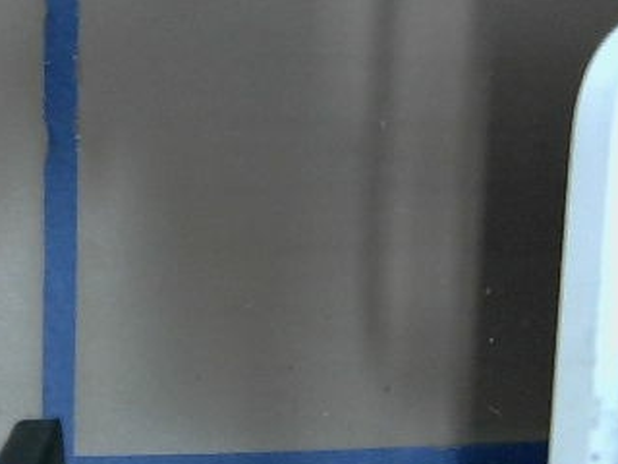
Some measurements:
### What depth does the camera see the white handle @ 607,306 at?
146 mm

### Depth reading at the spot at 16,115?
263 mm

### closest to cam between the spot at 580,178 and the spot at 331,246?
the spot at 580,178

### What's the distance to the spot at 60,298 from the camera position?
274 mm

